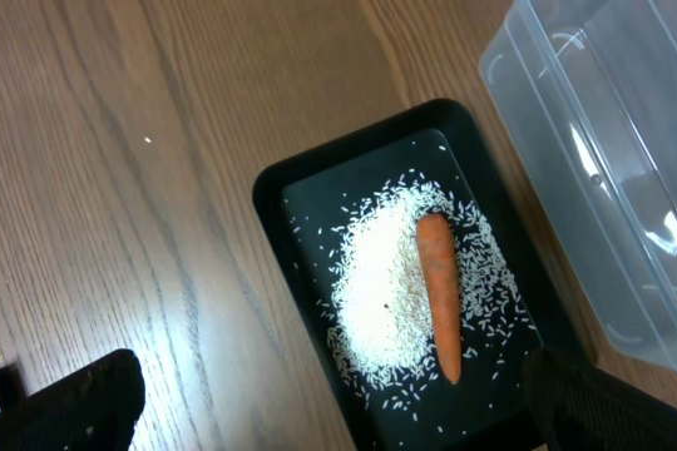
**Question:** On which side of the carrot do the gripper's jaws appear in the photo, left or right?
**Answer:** left

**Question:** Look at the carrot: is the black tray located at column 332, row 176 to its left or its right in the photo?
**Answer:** left

